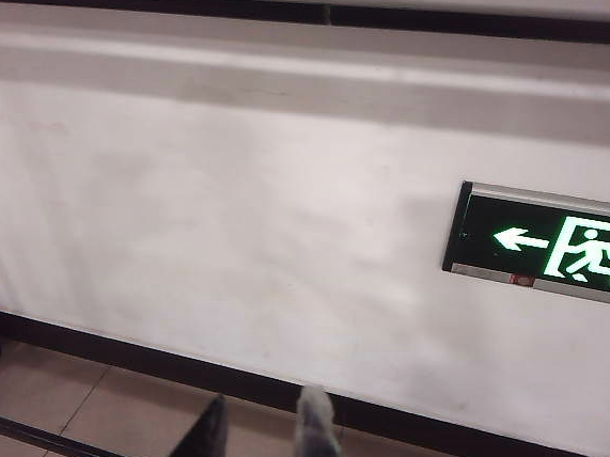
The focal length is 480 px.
Q1. How far is the point at column 128, row 303 from me, looking through this camera?
A1. 98.2 centimetres

Q2. Looking at this photo, what's the depth of the point at column 124, row 292?
A2. 95.8 centimetres

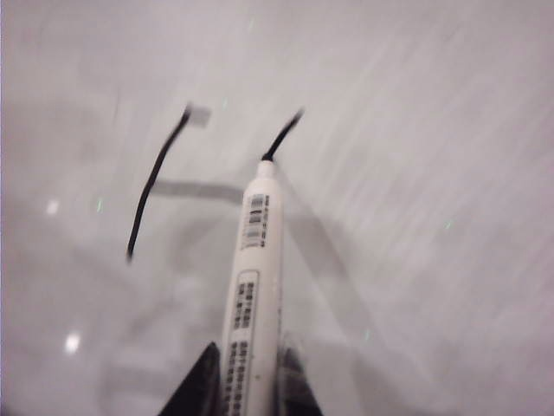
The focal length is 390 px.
Q3. How far is the point at column 509, row 200 from me, looking through this camera?
A3. 14.7 centimetres

Q4. Looking at this photo, what's the depth of the point at column 267, row 277?
A4. 11.1 centimetres

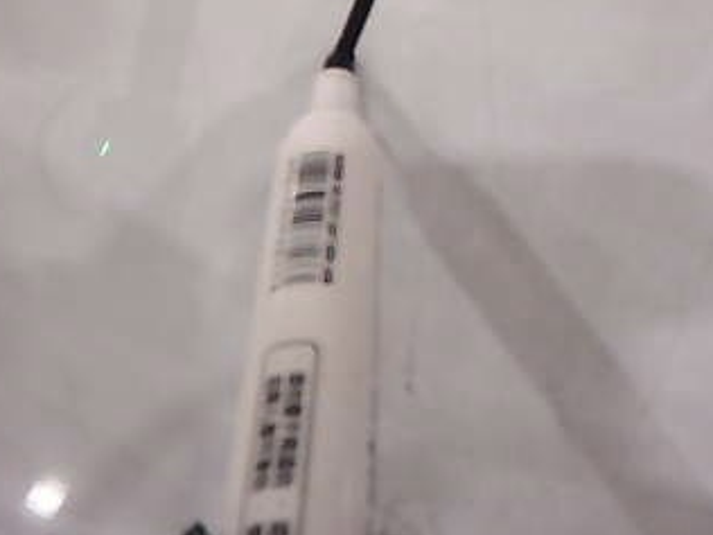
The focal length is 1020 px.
Q5. How far is the point at column 623, row 326 from me, looking through this camera?
A5. 16.8 centimetres

Q6. Looking at this photo, what's the depth of the point at column 362, row 260?
A6. 12.5 centimetres

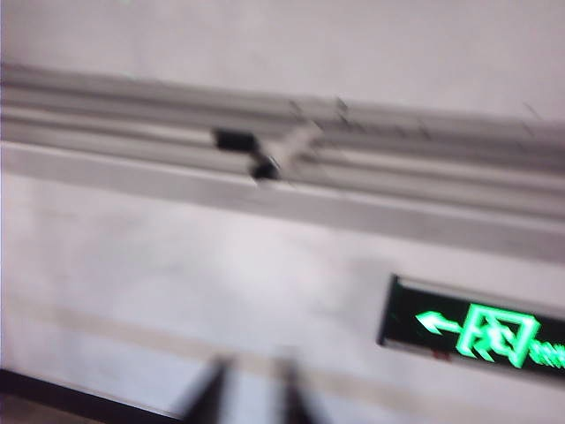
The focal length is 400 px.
Q7. How far is the point at column 518, row 160 from me, looking through this camera?
A7. 29.8 centimetres

Q8. Looking at this photo, what's the depth of the point at column 2, row 72?
A8. 37.7 centimetres

